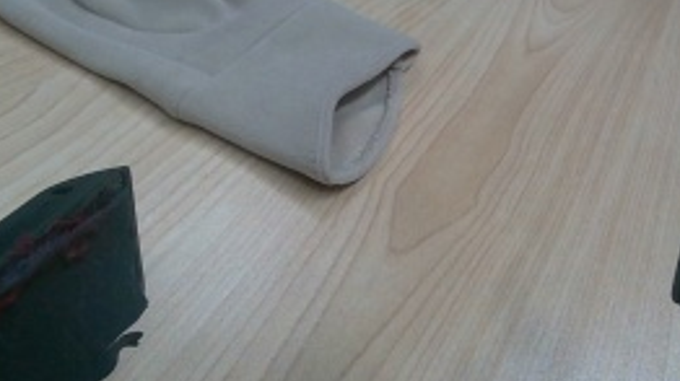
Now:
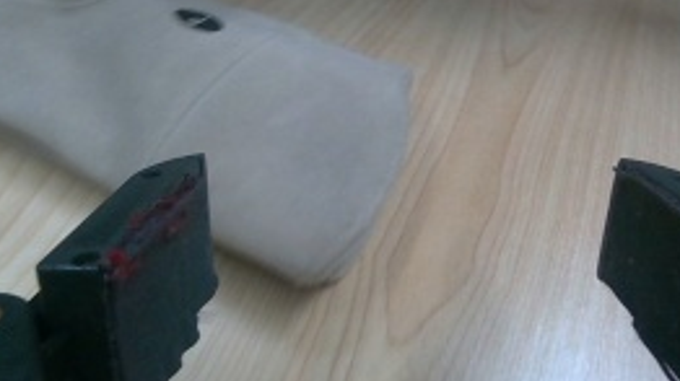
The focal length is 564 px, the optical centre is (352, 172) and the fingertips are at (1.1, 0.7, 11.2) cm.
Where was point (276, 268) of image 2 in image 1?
[299, 171]
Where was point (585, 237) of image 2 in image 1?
[585, 193]
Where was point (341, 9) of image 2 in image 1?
out of view
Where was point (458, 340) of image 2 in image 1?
[454, 256]
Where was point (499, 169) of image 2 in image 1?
[511, 130]
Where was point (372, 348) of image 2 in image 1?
[373, 252]
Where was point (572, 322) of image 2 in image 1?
[564, 258]
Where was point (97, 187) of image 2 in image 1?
[148, 100]
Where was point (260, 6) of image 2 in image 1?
out of view
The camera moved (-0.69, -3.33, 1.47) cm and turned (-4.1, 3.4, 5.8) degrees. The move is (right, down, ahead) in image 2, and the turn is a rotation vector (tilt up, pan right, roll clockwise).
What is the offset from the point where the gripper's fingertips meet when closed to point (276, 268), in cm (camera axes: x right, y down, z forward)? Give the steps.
In image 1: (299, 171)
Lens distortion: small
Without the rotation = (299, 171) rotated by (4.1, -3.4, -5.8) degrees = (263, 138)
Shift in y = 138 − 268 = -130 px
Pixels from centre = 138 − 172 = -34 px
Depth = (focal length × move down − pixels from centre × move ahead) / shift = (564 × (-3.33) − (-34) × 1.47) / (-130) = (-1878.12 − (-49.98)) / (-130) = -1828.14 / (-130) = 14.1 cm
Right of the camera = (x − centre x) × depth / focal length = (276 − 352) × 14.1 / 564 = -1.9 cm
Down from the camera = (y − centre y) × depth / focal length = (268 − 172) × 14.1 / 564 = 2.4 cm
Offset = (right, down, depth) − fingertips = (-1.9, 2.4, 14.1) − (1.1, 0.7, 11.2) = (-3.0, 1.7, 2.9) cm
Between the fingers? no
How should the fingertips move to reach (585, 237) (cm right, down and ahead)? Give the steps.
In image 1: (585, 193)
Lens distortion: small
Without the rotation = (585, 193) rotated by (4.1, -3.4, -5.8) degrees = (546, 131)
Shift in y = 131 − 237 = -106 px
Pixels from centre = 131 − 172 = -41 px
Depth = (focal length × move down − pixels from centre × move ahead) / shift = (564 × (-3.33) − (-41) × 1.47) / (-106) = (-1878.12 − (-60.27)) / (-106) = -1817.85 / (-106) = 17.1 cm
Right of the camera = (x − centre x) × depth / focal length = (585 − 352) × 17.1 / 564 = 7.1 cm
Down from the camera = (y − centre y) × depth / focal length = (237 − 172) × 17.1 / 564 = 2.0 cm
Offset = (right, down, depth) − fingertips = (7.1, 2.0, 17.1) − (1.1, 0.7, 11.2) = (6.0, 1.3, 5.9) cm
Between the fingers? no
